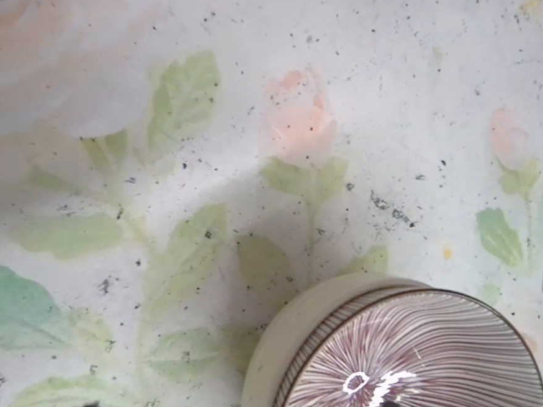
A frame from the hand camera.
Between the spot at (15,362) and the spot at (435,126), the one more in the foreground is the spot at (15,362).
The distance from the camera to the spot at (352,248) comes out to 241 mm.
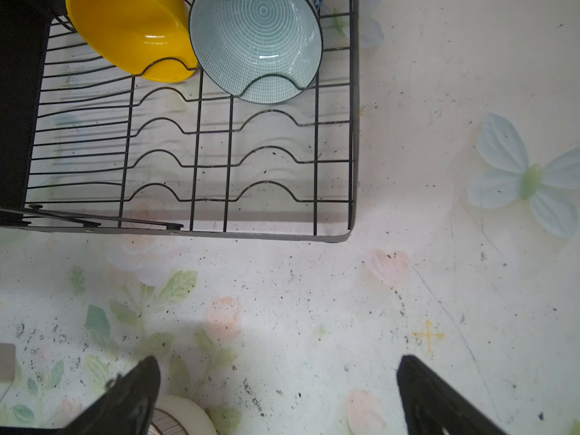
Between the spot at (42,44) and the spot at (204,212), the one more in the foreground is the spot at (204,212).
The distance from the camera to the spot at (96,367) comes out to 268 mm.
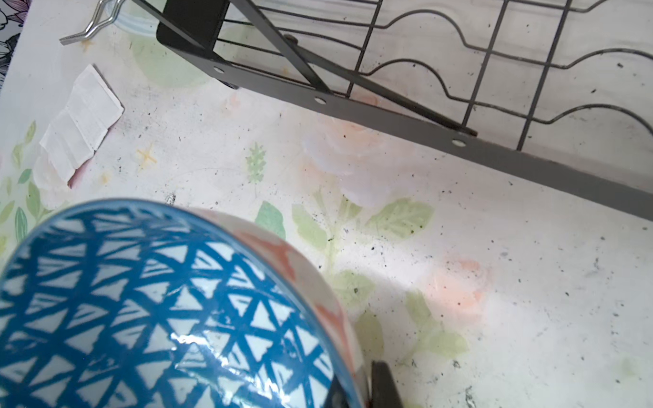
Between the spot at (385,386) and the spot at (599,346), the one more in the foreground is the spot at (385,386).
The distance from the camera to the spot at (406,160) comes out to 242 mm.
